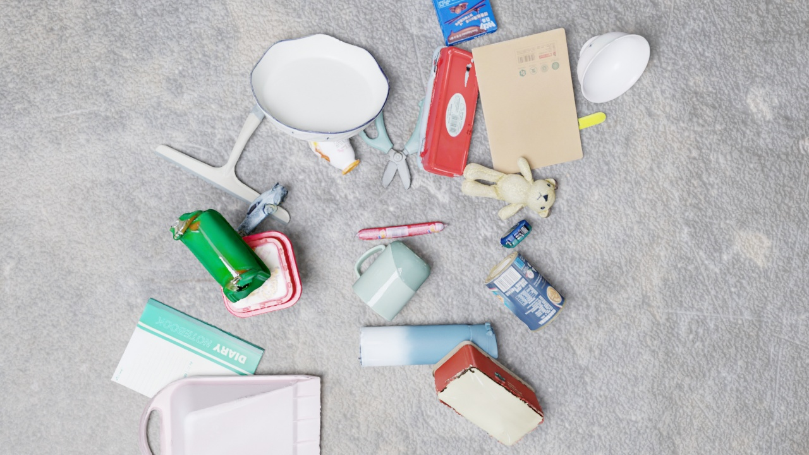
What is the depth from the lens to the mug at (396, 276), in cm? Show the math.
Edge pixels: (410, 249), (364, 303)
Actual size across the view ≈ 11.2 cm
Apparent size = √((410 − 364)² + (303 − 249)²) = 71 px
Focal length ≈ 580 px
Distance = focal length × actual size ÷ apparent size = 580 × 11.2 ÷ 71 = 91.5 cm
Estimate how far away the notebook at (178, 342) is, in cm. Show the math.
Edge pixels: (139, 317), (256, 370)
Actual size across the view ≈ 21.0 cm
Apparent size = √((256 − 139)² + (370 − 317)²) = 128 px
Distance = focal length × actual size ÷ apparent size = 580 × 21.0 ÷ 128 = 95.2 cm
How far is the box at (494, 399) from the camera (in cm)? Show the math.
Edge pixels: (441, 359), (534, 429)
Actual size across the view ≈ 17.7 cm
Apparent size = √((534 − 441)² + (429 − 359)²) = 116 px
Distance = focal length × actual size ÷ apparent size = 580 × 17.7 ÷ 116 = 88.5 cm
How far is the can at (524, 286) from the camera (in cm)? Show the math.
Edge pixels: (497, 264), (552, 321)
Actual size across the view ≈ 12.5 cm
Apparent size = √((552 − 497)² + (321 − 264)²) = 79 px
Distance = focal length × actual size ÷ apparent size = 580 × 12.5 ÷ 79 = 91.8 cm
